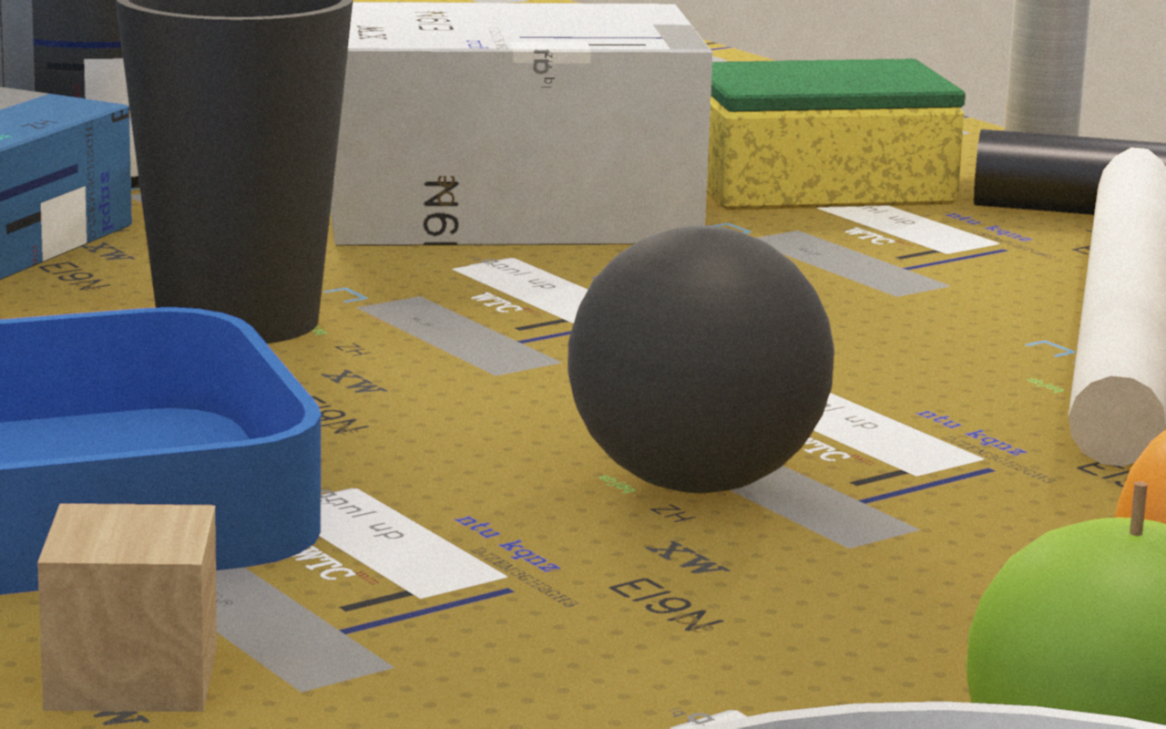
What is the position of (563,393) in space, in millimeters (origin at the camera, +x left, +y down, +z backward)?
(5, 8, -767)

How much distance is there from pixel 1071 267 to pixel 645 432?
0.280m

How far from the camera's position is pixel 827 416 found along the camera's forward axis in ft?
2.474

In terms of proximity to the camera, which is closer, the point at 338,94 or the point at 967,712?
the point at 967,712

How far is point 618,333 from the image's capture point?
666 mm

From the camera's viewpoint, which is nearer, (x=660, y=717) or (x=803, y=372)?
(x=660, y=717)

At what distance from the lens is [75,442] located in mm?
709

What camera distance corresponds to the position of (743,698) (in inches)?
22.90

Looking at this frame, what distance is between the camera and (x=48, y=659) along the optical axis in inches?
22.15

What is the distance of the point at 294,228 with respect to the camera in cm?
79.1

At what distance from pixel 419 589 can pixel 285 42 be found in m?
0.199

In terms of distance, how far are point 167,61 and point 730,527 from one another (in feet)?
0.709

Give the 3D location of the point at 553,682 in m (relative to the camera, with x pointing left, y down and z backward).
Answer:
(0.006, 0.067, -0.587)

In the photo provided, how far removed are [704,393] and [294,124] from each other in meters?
0.178

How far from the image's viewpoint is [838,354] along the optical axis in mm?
807

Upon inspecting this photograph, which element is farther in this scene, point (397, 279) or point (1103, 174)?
point (1103, 174)

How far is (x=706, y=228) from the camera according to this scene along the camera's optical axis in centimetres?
68.3
